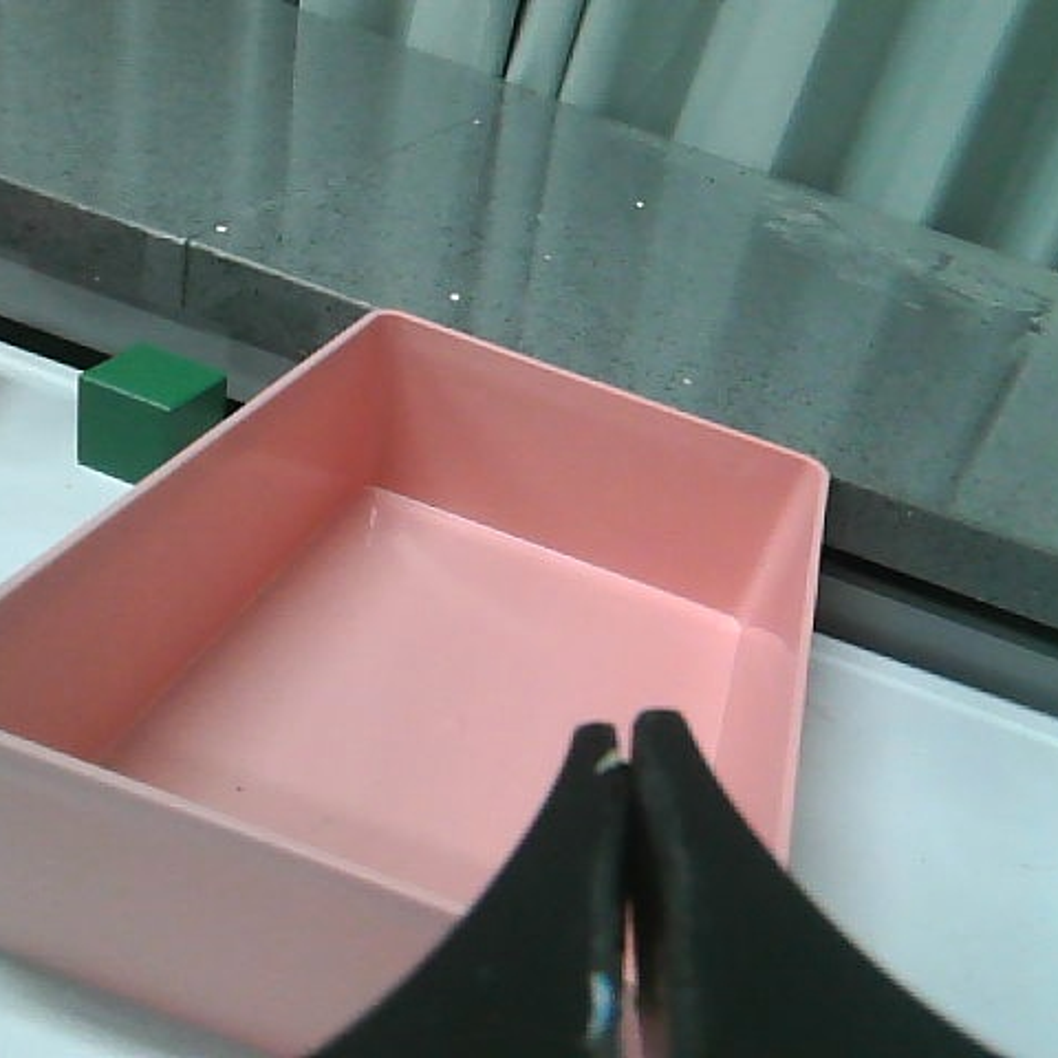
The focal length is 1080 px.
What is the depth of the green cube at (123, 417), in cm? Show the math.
Physical size ≈ 7.1 cm
Endpoints: (77, 449), (203, 364)
Apparent size = √((203 − 77)² + (449 − 364)²) = 152 px
Distance from the camera = focal length × physical size / apparent size = 1080 × 7.1 / 152 = 50.4 cm
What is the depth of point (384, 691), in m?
0.449
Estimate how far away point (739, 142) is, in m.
1.087
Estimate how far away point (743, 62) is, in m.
1.065
